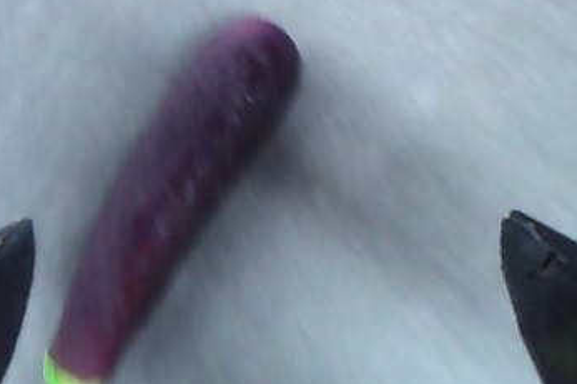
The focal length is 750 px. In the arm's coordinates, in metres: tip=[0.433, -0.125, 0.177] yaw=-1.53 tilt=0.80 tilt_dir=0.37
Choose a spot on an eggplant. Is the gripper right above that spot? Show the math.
Eggplant: at (226, 102)
Where the gripper would land: (410, 320)
Gap right in the picture ≈ -0.056 m
Gap up in the picture ≈ 0.077 m
Picture right, in the arm's axes = (cos(yaw), sin(yaw)) = (cos(-1.53), sin(-1.53)) = (0.041, -0.999)
Picture up, in the arm's axes = (-sin(yaw), cos(yaw)) = (0.999, 0.041)
Move = gap right * picture right + gap up * picture up = -0.056 * (0.041, -0.999) + 0.077 * (0.999, 0.041) = (0.075, 0.059) m
New position = tip + move = (0.433, -0.125) + (0.075, 0.059) = (0.508, -0.066) m
Distance to move = sqrt(0.075^2 + 0.059^2) = 0.095 m
Lined up (within 0.02 m)? 0.095 >= 0.02, so no
